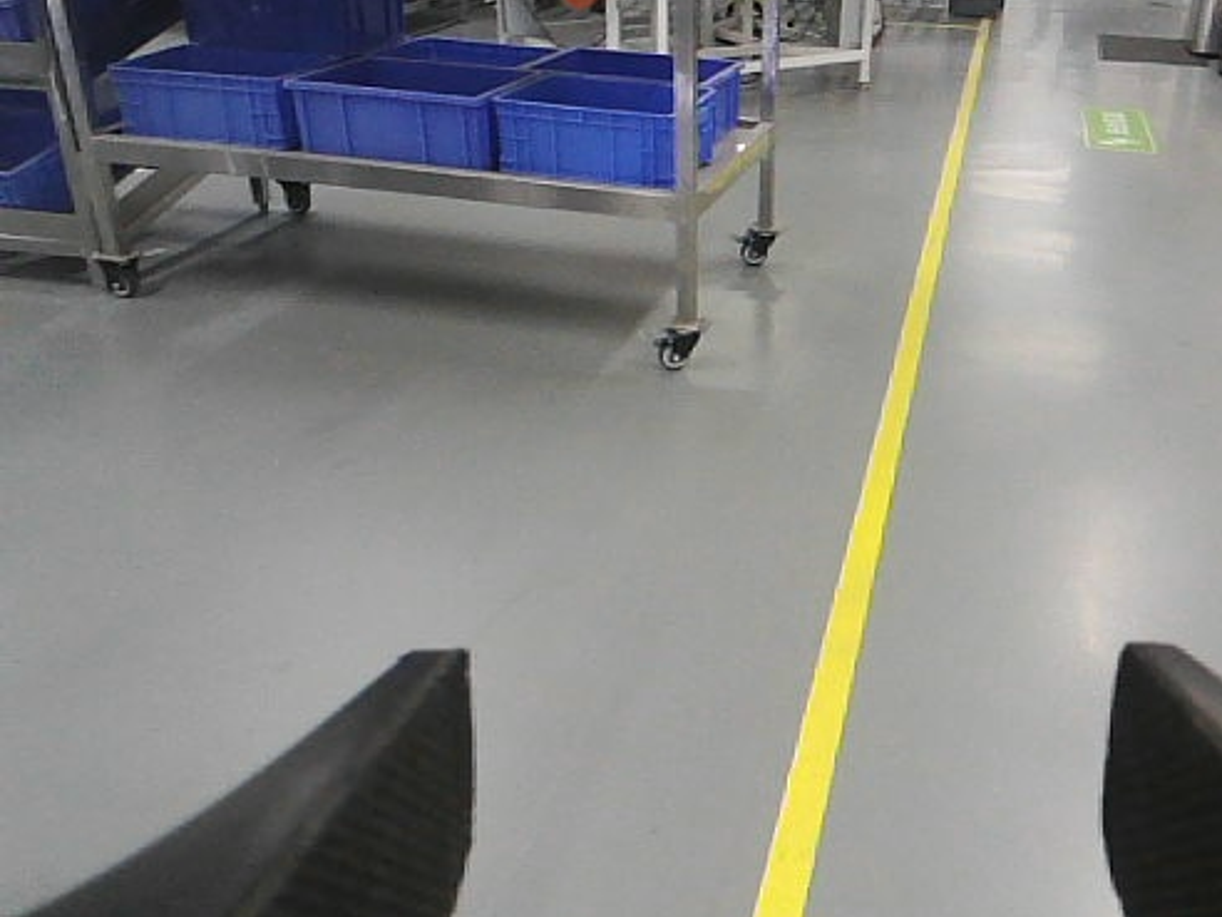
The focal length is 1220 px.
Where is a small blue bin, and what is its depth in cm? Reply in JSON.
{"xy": [406, 110], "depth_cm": 232.2}
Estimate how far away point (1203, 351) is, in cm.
302.9
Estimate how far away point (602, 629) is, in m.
1.634
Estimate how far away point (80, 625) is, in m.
1.585
